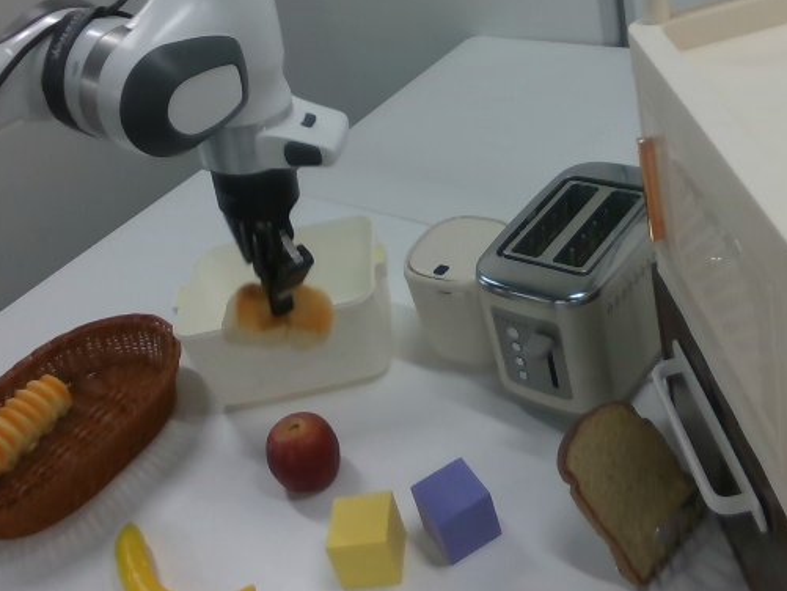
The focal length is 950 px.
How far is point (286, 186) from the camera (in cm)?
85.4
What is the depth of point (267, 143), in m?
0.80
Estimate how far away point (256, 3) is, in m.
0.75
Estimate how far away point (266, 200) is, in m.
0.84
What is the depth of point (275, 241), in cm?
86.5
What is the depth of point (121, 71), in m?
0.69
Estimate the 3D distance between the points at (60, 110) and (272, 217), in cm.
20.2
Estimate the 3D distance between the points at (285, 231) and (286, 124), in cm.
11.1
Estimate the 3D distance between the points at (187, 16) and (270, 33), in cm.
7.8
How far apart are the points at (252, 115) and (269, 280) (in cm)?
18.9
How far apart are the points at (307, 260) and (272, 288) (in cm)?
6.9
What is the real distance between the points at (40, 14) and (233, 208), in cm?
22.3
